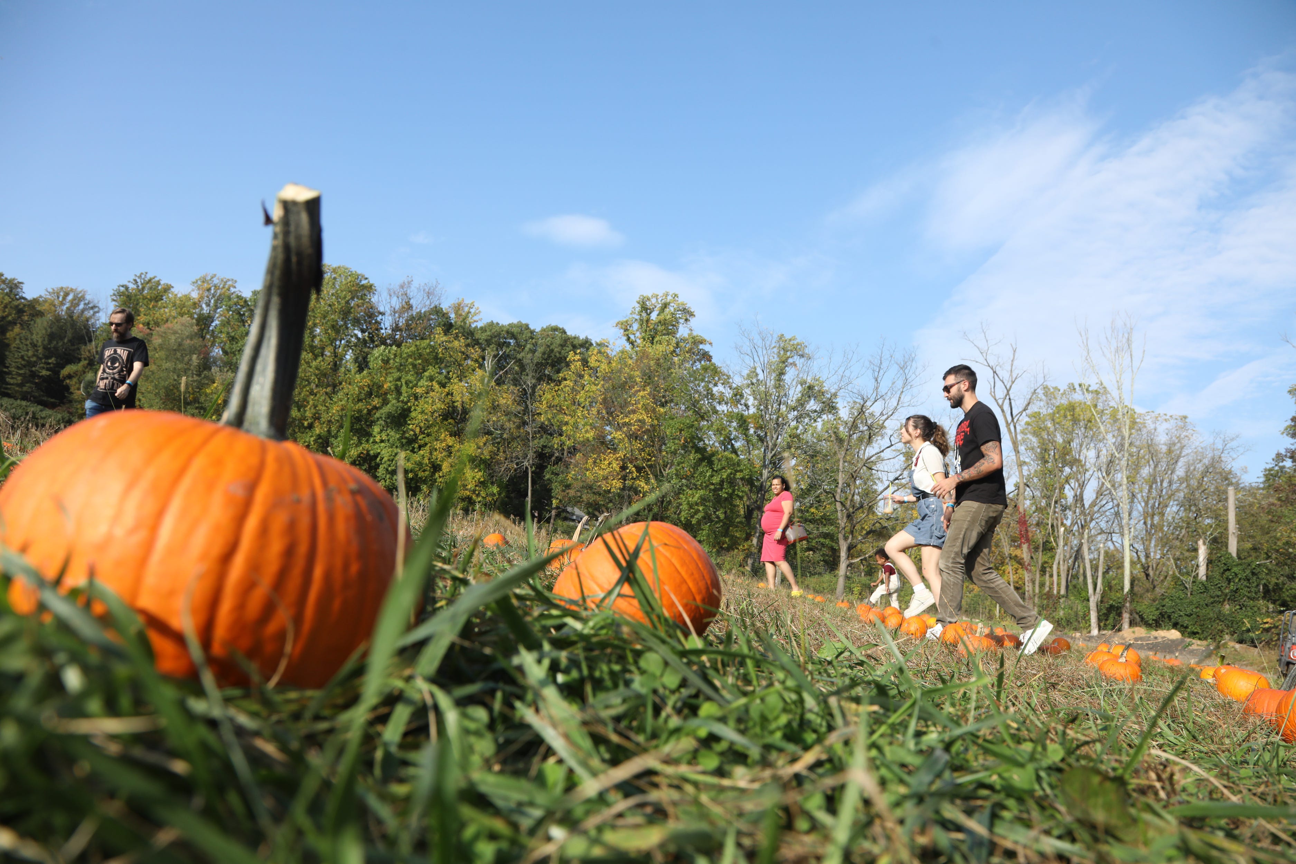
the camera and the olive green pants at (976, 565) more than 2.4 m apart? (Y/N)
Y
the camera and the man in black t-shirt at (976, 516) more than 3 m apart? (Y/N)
Y
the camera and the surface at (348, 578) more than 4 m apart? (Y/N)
N
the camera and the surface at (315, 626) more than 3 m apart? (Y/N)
N
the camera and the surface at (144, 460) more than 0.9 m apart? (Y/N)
Y
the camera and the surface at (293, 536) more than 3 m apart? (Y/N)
N
